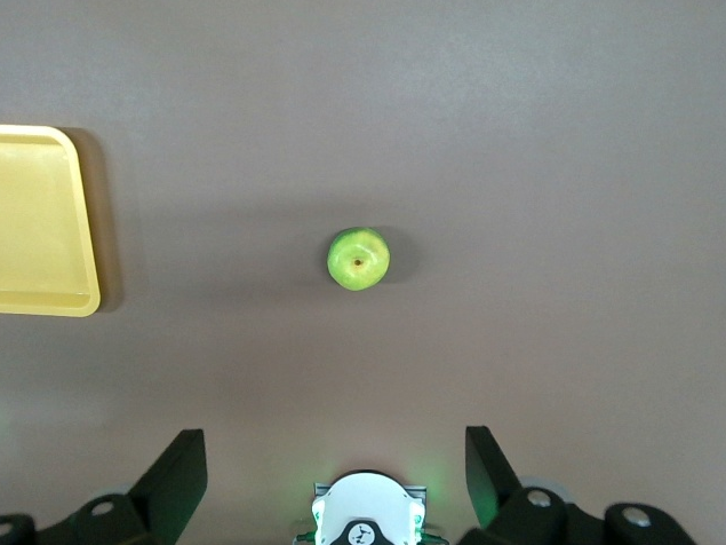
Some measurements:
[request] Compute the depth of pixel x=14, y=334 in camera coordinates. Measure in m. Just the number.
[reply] 0.699
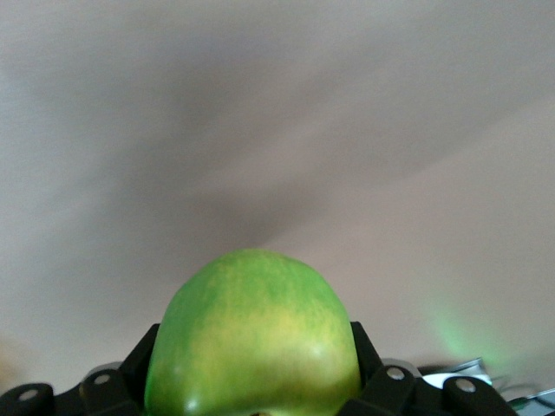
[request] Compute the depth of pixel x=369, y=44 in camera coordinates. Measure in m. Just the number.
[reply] 0.196
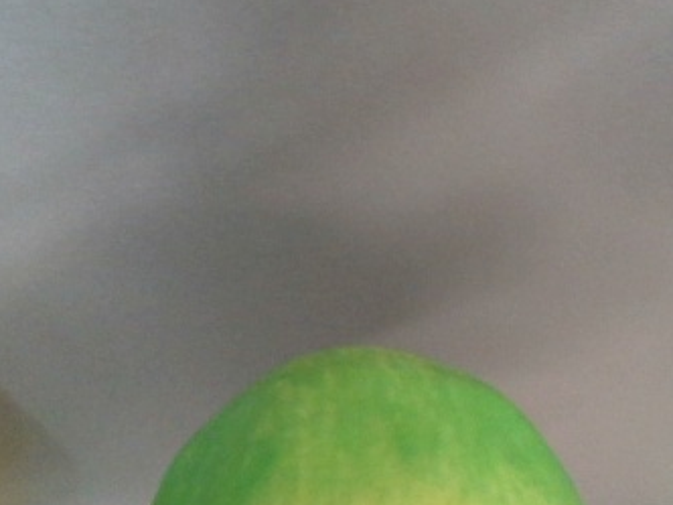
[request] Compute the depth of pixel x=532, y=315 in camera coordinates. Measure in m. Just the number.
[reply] 0.286
